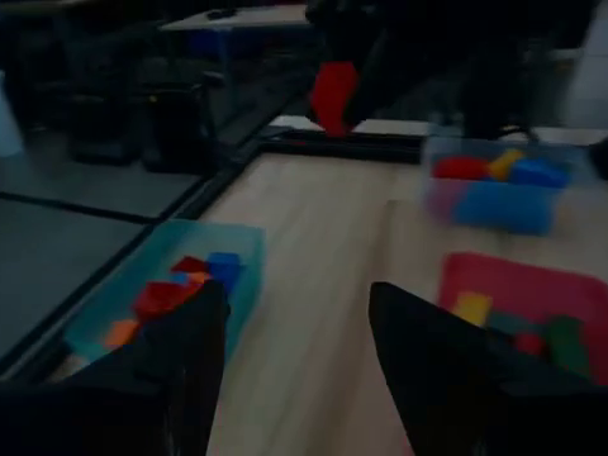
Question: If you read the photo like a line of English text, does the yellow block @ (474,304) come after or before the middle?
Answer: after

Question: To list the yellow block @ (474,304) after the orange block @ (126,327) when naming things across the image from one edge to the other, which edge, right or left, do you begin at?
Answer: left

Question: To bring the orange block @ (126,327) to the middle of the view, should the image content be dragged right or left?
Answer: right

